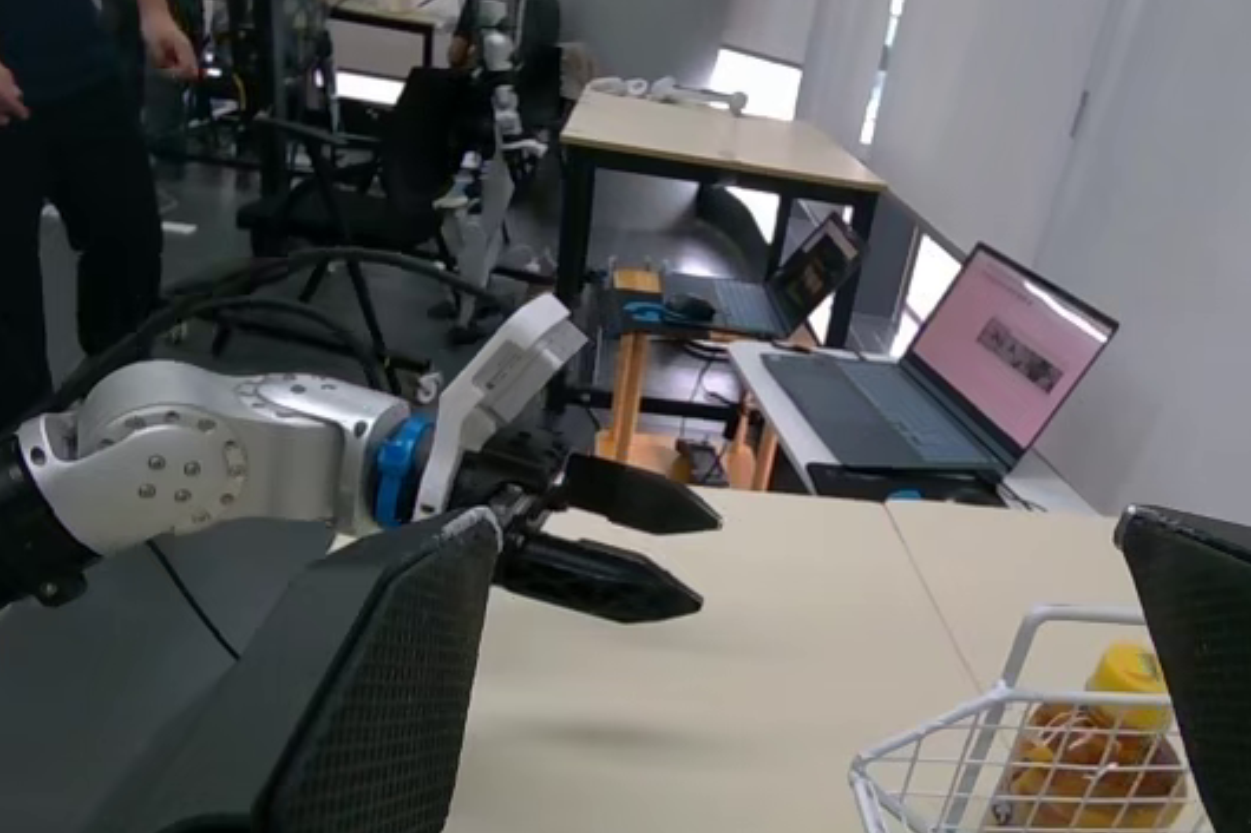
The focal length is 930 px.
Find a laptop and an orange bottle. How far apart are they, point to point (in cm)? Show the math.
Laptop: at (1006, 345), depth ≈ 120.0 cm
Orange bottle: at (1089, 794), depth ≈ 32.4 cm
Gap in the image plane ≈ 33.9 cm
Depth gap = 120.0 - 32.4 = 87.6 cm
Straight-line distance = √(gap in the image plane² + depth gap²) = √(33.9² + 87.6²) = 93.9 cm
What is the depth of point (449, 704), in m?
0.09
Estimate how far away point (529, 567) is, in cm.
34.7
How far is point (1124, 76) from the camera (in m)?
1.31
